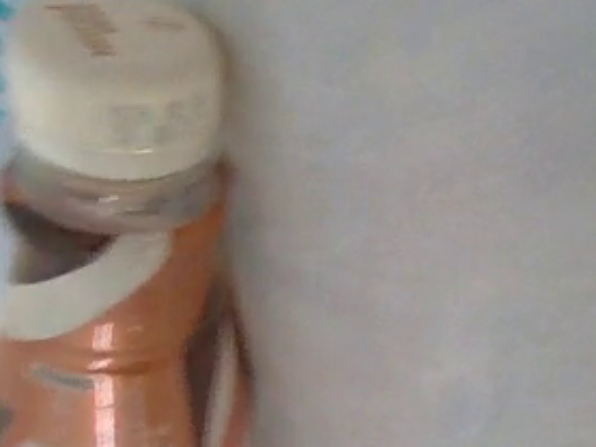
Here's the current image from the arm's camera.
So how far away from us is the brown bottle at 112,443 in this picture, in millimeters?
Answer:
Around 166 millimeters.
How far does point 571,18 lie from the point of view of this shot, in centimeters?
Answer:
Around 8.7 centimeters.
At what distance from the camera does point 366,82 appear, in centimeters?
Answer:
Around 12.0 centimeters.
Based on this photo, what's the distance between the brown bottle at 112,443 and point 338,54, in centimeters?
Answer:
Around 8.9 centimeters.
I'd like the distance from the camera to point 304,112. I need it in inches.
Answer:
Around 5.4 inches.
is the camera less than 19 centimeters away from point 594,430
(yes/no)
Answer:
Yes.
